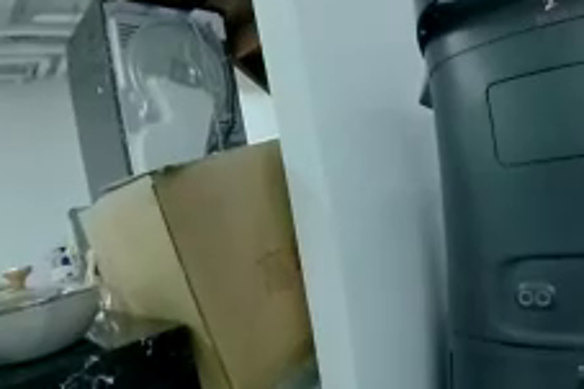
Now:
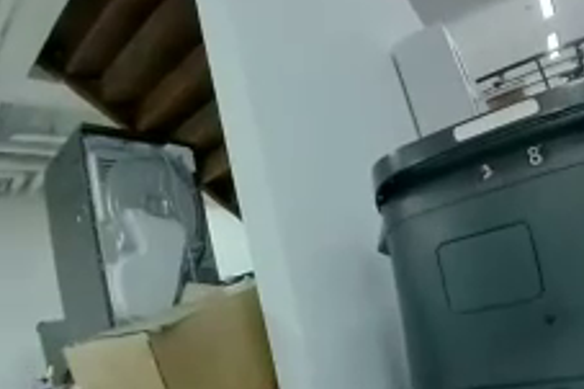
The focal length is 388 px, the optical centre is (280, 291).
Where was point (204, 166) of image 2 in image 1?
[236, 38]
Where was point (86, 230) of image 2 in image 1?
[107, 101]
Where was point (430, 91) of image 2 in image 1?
out of view
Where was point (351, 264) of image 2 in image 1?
[387, 126]
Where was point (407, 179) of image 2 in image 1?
[454, 11]
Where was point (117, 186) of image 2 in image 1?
[139, 53]
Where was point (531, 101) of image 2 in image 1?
out of view
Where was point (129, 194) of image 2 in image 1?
[153, 61]
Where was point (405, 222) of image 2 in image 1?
[449, 61]
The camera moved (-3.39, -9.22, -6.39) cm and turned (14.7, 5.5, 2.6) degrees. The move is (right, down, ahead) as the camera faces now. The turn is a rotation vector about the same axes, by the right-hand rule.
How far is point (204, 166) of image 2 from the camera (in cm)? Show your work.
In image 1: (236, 38)
Lens distortion: too large to triangulate
Depth by eye ≈ 241.3 cm
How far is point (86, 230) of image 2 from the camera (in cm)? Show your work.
In image 1: (107, 101)
Lens distortion: too large to triangulate
Depth by eye ≈ 140.7 cm
